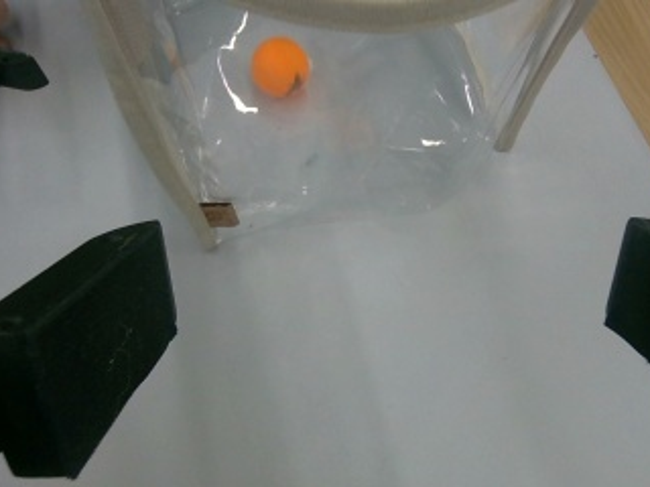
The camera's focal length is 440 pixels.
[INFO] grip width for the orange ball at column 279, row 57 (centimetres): 4.1
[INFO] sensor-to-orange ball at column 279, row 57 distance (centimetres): 30.7
